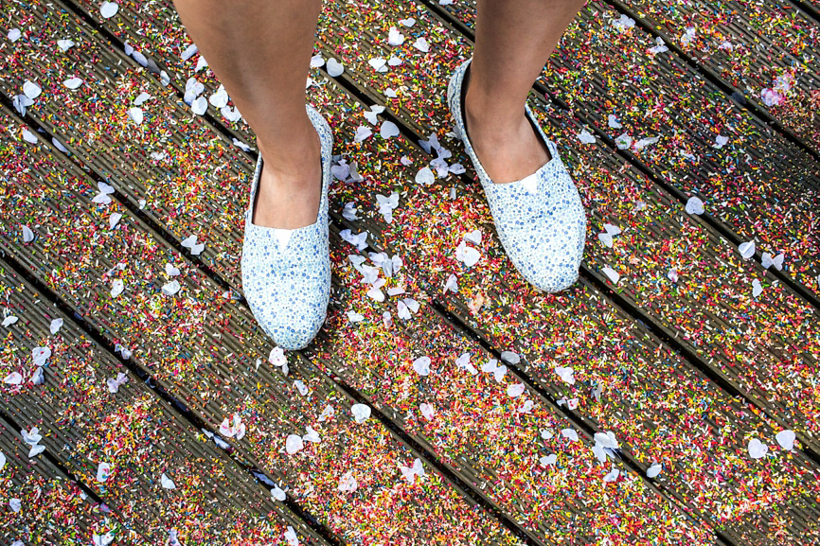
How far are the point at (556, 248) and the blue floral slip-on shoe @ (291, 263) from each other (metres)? 0.26 m
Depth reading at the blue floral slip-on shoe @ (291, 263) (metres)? 0.73 m
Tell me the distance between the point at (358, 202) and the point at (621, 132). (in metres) 0.29 m
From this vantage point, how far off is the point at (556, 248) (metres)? 0.75 m
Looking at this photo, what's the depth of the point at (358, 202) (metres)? 0.79 m
